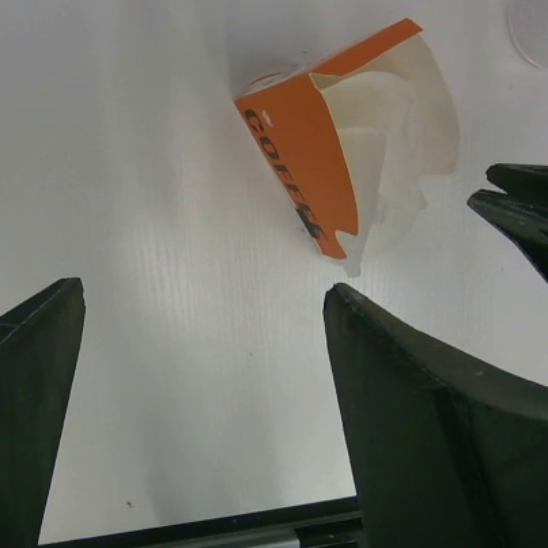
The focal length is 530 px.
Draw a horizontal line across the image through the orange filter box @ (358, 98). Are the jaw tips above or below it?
Below
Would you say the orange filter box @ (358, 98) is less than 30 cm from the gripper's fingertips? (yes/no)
Yes
